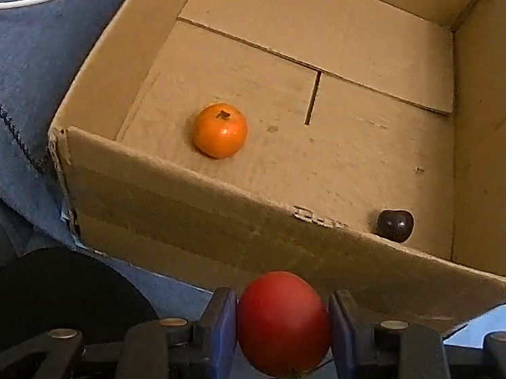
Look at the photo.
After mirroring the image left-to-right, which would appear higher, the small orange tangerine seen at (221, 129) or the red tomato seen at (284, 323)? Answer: the small orange tangerine
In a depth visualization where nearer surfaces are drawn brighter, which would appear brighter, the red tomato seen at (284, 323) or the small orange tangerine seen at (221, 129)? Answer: the red tomato
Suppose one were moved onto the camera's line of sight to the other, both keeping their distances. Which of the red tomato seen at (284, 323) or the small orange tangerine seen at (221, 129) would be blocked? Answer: the small orange tangerine
